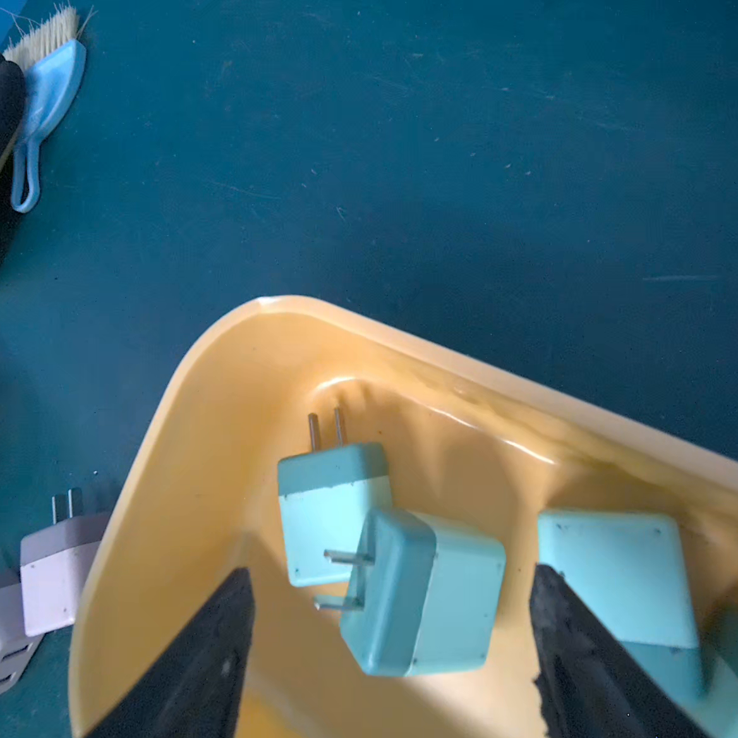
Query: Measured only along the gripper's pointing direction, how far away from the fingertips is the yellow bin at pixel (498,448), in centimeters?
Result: 7.3 cm
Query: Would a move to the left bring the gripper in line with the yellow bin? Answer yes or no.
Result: no
